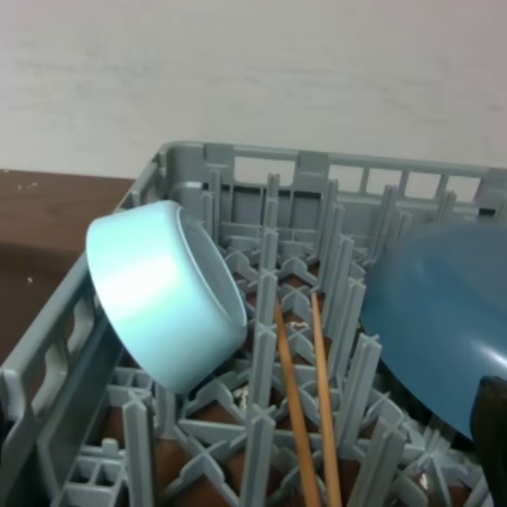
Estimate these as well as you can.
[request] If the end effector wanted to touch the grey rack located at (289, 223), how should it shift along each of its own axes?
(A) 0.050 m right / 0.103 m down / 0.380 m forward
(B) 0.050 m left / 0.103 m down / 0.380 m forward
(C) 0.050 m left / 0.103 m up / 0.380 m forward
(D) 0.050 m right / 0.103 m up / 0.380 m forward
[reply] (A) 0.050 m right / 0.103 m down / 0.380 m forward
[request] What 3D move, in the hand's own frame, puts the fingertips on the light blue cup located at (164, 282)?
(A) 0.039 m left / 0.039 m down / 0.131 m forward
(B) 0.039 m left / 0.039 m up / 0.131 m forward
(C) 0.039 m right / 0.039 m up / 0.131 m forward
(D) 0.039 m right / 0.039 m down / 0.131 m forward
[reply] (A) 0.039 m left / 0.039 m down / 0.131 m forward
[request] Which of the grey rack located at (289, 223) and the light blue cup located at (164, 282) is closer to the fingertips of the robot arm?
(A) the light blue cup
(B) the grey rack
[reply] (A) the light blue cup
